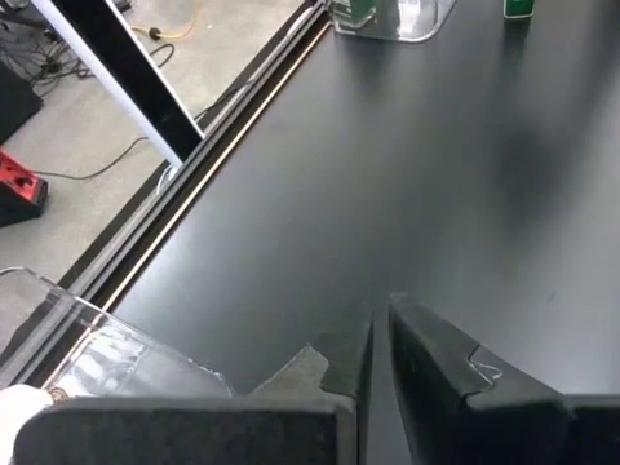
Query: Let me know the depth of the spot at (113,275). Measure in mm.
Result: around 437 mm
Query: Find the depth of the spot at (31,438). Measure in mm.
Result: around 37 mm
Query: what is distance of the spot at (116,52) to the camera
Measure in mm.
Result: around 1253 mm
Query: I want to know how far the spot at (361,248) is from the camera. Measure in mm.
Result: around 384 mm
Query: Could you estimate how far the spot at (510,185) is from the camera, in mm?
Result: around 372 mm
